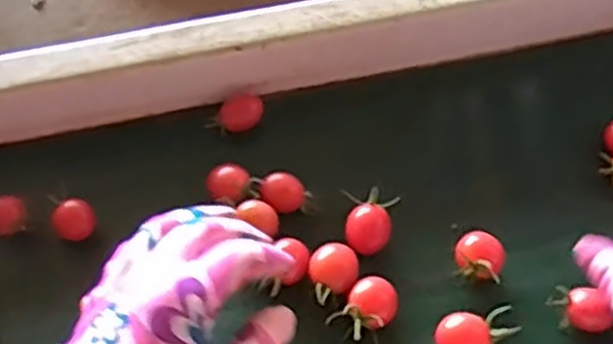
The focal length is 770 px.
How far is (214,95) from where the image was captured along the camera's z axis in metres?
0.517

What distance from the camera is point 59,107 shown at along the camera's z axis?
0.495 meters

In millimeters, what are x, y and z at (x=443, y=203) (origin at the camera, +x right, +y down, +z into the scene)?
(85, 19, 494)

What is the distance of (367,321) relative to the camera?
430mm

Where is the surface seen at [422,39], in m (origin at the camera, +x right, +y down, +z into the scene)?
(0.079, -0.093, 0.541)

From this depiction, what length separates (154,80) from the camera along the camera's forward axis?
0.497m

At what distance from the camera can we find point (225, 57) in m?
0.497

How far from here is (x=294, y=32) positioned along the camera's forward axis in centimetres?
50.1

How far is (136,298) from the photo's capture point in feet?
1.080

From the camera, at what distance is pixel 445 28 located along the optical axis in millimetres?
540

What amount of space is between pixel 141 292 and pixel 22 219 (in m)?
0.164

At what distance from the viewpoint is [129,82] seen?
495mm

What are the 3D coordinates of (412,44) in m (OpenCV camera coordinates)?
(0.073, -0.090, 0.543)
